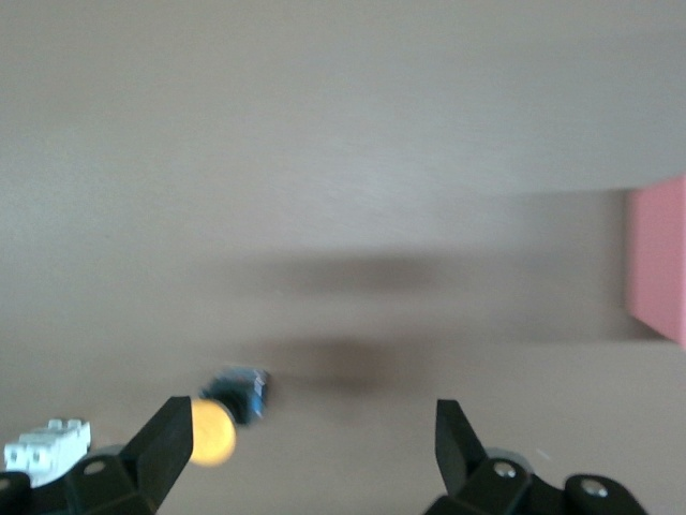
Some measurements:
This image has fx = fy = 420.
(1) how much the gripper must go left-right, up-down and front-back for touching the yellow button?
Solution: 69 mm to the left; 50 mm down; 81 mm forward
